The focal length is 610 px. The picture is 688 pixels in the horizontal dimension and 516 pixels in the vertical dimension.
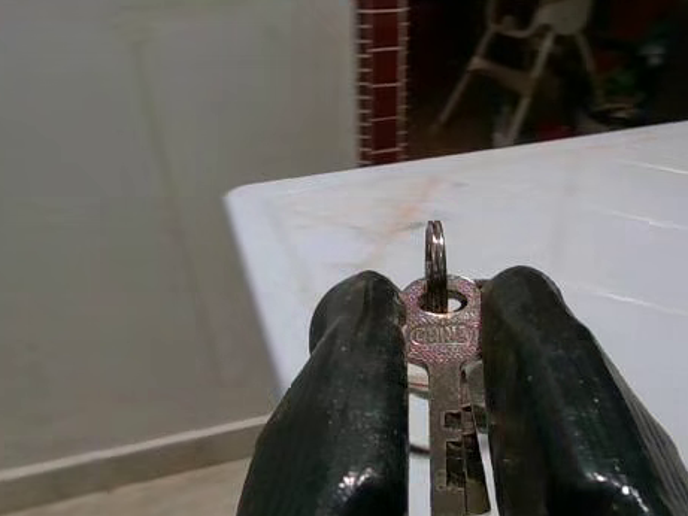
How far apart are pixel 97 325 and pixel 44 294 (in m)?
0.09

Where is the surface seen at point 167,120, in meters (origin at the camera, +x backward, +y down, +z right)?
(-0.869, -0.193, -0.247)

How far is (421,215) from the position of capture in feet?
1.47

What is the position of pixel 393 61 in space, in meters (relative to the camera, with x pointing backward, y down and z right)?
(-0.865, -0.280, 0.070)

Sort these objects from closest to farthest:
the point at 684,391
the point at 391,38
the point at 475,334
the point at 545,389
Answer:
the point at 545,389
the point at 475,334
the point at 684,391
the point at 391,38

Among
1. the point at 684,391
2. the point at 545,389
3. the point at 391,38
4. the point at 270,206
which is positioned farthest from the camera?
the point at 391,38

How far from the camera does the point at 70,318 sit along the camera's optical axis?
3.143 feet

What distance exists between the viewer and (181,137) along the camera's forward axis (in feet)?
2.89

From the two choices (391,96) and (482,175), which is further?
(391,96)

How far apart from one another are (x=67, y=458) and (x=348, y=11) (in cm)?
88.4

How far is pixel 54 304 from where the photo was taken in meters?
0.94

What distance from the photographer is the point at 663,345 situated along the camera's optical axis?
31.1cm

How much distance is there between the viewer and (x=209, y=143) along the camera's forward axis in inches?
35.06

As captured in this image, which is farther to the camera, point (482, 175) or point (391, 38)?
point (391, 38)

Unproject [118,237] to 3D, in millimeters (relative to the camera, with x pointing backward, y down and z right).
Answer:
(-921, -29, -334)

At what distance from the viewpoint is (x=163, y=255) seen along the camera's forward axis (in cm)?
94.6

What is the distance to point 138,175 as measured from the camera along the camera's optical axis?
0.89 metres

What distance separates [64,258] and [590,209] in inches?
29.90

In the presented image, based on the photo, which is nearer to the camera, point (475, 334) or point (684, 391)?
point (475, 334)

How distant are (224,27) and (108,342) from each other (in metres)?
0.52

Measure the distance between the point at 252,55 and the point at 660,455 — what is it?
864 mm

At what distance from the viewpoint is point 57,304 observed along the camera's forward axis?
0.94m

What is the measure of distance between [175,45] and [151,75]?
0.05 metres
